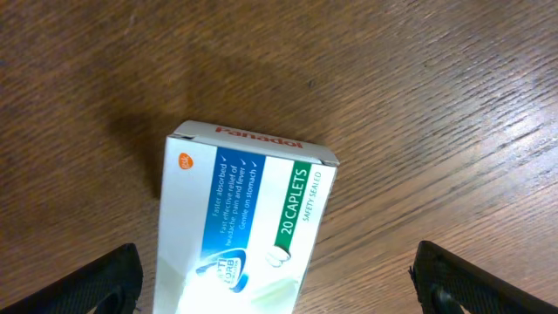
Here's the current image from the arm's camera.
1. whats the distance gripper tips -> the Panadol box at (248, 179)
In meters, please.
0.030
